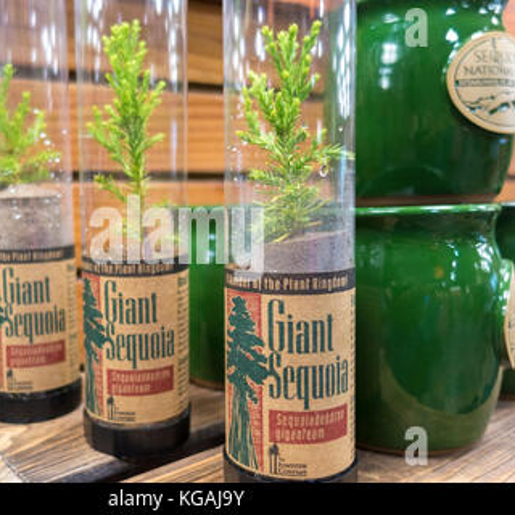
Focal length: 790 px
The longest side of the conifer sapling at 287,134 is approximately 70mm.
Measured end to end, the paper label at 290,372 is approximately 68mm.
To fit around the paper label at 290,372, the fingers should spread 42mm.
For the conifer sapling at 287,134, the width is 36mm.
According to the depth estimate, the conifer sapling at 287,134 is 270mm from the camera.
